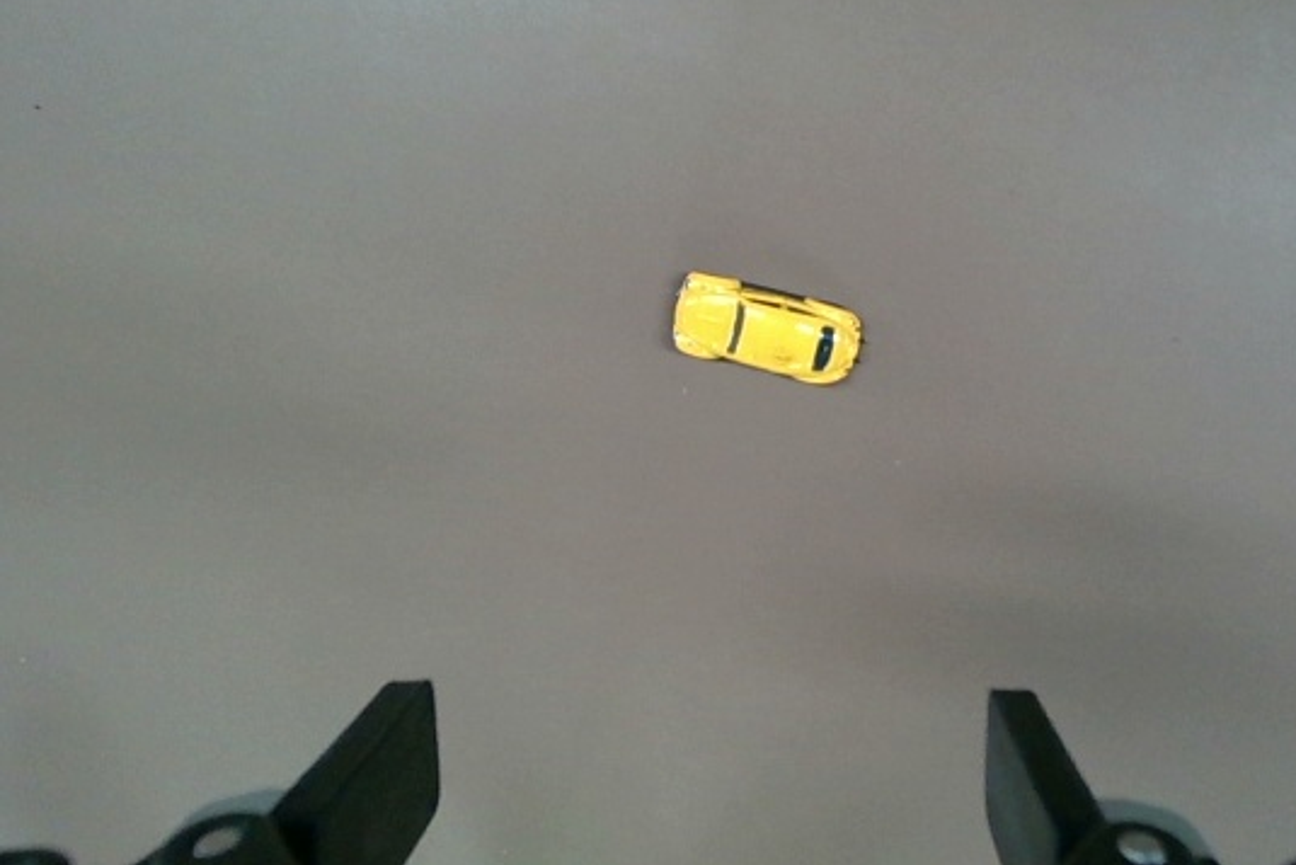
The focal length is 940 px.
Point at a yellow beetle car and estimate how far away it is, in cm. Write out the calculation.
Pixel: (766, 328)
Endpoints: (677, 309), (858, 351)
Apparent span = sqrt((858 - 677)^2 + (351 - 309)^2) = 186 px
Actual span: about 10.4 cm
Depth = focal length * actual span / apparent span = 940 * 10.4 / 186 = 52.6 cm
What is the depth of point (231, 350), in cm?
55.6
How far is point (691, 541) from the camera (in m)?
0.572
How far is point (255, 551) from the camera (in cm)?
58.0
